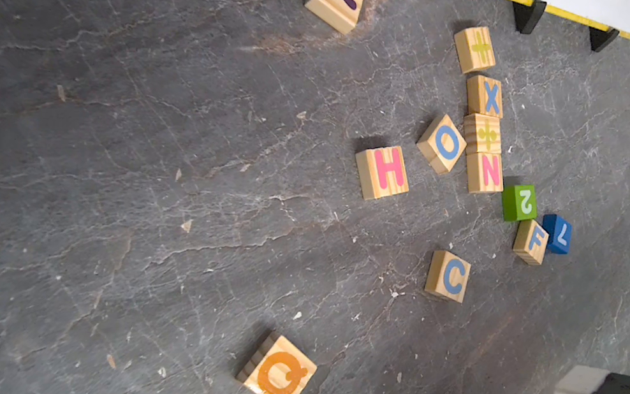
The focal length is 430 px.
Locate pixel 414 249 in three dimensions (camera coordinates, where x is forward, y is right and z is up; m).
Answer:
(0.305, 0.074, -0.036)

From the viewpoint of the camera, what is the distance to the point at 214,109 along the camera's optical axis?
0.255 m

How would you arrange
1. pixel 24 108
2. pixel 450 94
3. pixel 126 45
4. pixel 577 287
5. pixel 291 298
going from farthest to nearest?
pixel 577 287 → pixel 450 94 → pixel 291 298 → pixel 126 45 → pixel 24 108

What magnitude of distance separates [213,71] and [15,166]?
9.4 cm

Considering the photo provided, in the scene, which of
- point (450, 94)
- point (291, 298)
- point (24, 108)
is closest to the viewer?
point (24, 108)

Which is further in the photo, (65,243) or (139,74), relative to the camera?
(139,74)

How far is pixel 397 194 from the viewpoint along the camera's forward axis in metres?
0.286

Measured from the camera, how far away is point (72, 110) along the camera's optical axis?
22.8 cm

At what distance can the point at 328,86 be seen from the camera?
287 mm

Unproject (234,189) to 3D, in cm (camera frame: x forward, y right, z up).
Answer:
(25.4, -4.0, 0.3)

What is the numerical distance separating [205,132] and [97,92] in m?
0.046

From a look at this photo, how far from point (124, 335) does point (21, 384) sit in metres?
0.037

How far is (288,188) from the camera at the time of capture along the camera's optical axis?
0.268 metres

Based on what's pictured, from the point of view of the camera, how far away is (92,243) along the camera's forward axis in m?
0.224

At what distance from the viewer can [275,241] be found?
26.1cm

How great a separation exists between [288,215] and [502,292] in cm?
20.4

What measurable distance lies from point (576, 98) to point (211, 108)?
15.22 inches

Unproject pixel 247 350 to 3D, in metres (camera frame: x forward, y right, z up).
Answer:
(0.247, -0.034, -0.079)

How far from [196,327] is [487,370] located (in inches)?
9.09

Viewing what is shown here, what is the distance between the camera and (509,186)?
1.186 ft

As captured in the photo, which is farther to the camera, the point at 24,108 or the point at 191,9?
the point at 191,9

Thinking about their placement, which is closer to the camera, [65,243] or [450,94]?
[65,243]

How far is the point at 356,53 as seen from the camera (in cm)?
30.0
